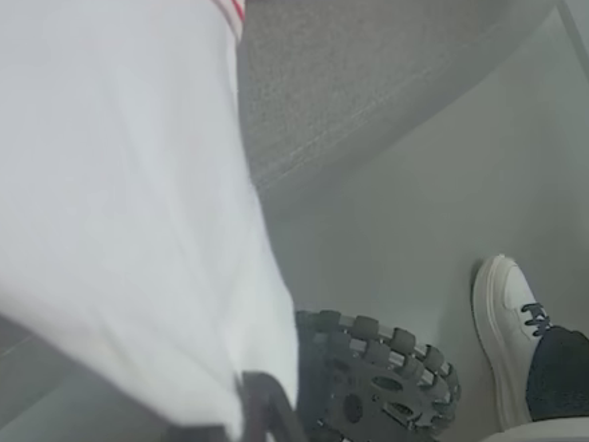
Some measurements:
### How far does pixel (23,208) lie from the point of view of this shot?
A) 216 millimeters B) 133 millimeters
B) 133 millimeters

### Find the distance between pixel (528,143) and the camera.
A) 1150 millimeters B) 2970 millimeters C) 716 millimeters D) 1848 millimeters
A) 1150 millimeters

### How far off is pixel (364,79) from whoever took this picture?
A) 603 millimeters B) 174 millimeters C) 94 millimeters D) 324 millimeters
D) 324 millimeters

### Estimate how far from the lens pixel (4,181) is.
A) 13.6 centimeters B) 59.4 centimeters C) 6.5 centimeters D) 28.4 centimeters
A) 13.6 centimeters

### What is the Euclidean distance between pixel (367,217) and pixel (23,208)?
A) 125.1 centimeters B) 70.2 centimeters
B) 70.2 centimeters

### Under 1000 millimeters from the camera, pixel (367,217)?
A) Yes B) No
A) Yes

